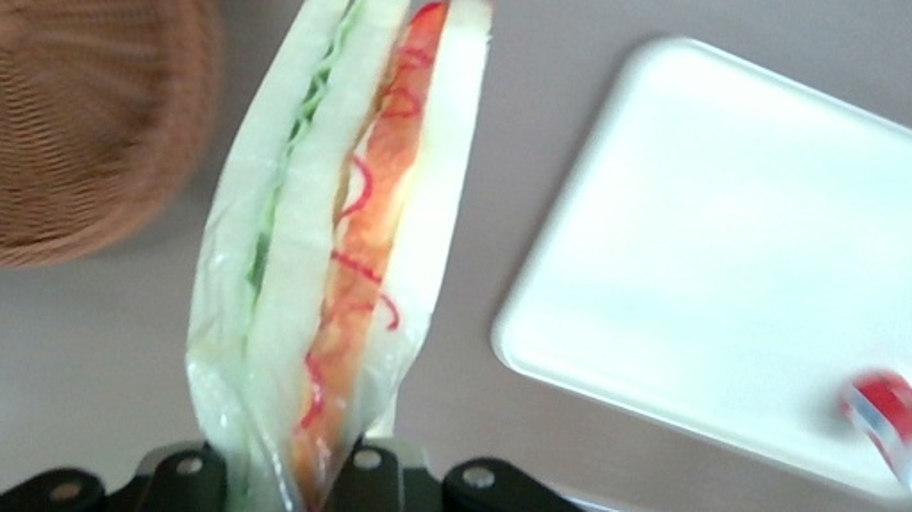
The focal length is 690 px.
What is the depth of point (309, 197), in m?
0.13
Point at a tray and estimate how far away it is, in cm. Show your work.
Location: (741, 256)
Edges: (717, 440), (838, 101)
Span in the image = sqrt((838 - 717)**2 + (440 - 101)**2) = 360 px
Actual span ~ 26.8 cm
Depth = focal length * actual span / span in the image = 690 * 26.8 / 360 = 51.4 cm
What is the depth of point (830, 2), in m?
0.43
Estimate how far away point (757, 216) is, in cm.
47.4
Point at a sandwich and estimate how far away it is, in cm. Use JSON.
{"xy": [343, 256], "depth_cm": 12.6}
